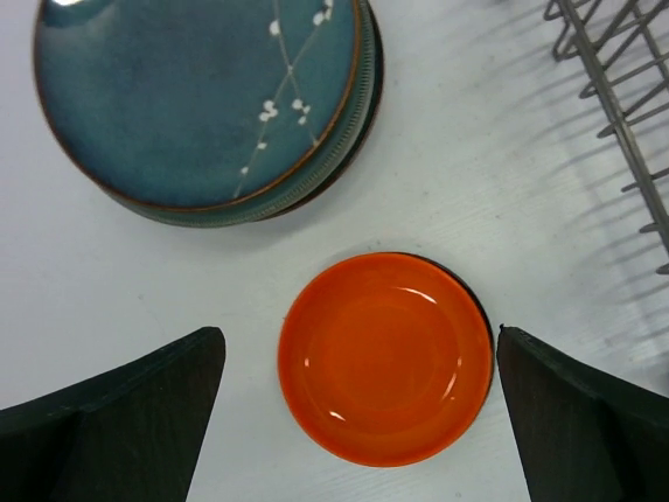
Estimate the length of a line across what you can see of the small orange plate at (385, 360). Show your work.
Real span ≈ 15.2 cm
Edge pixels: (385, 252), (385, 466)
Apparent span = 466 - 252 = 214 px
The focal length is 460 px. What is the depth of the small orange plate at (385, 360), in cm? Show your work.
Depth = focal length * real span / apparent span = 460 * 15.2 / 214 = 32.7 cm
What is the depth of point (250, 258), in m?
0.359
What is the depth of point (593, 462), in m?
0.084
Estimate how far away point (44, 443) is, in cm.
7.0
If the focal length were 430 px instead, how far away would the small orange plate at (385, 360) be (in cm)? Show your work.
Depth = focal length * real span / apparent span = 430 * 15.2 / 214 = 30.5 cm
